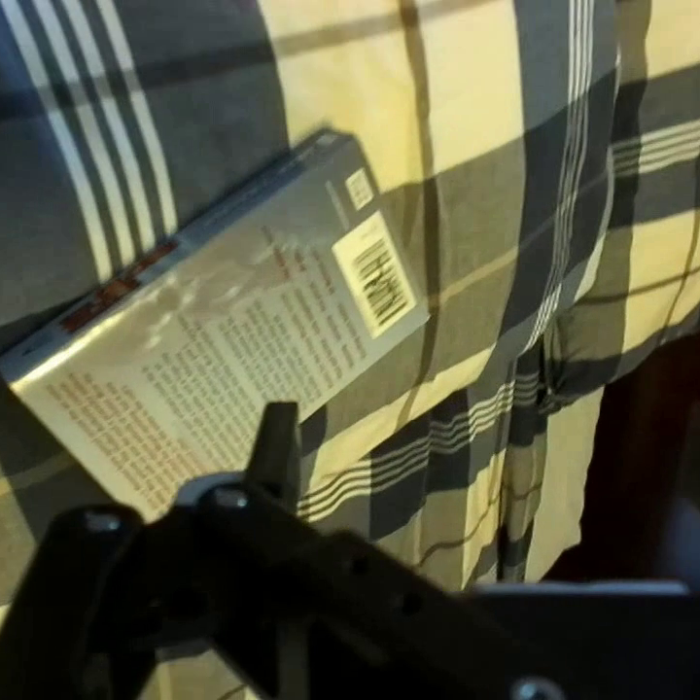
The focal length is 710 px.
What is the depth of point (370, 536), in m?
0.727
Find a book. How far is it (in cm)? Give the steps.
Pixel: (213, 332)
Opposite edges: (66, 449), (386, 221)
Size in the image = √((386 − 66)² + (449 − 221)²) = 393 px
Physical size ≈ 18.2 cm
Distance from the camera = focal length × physical size / size in the image = 710 × 18.2 / 393 = 32.9 cm
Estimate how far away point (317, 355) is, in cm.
36.5
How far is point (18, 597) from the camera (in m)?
0.093
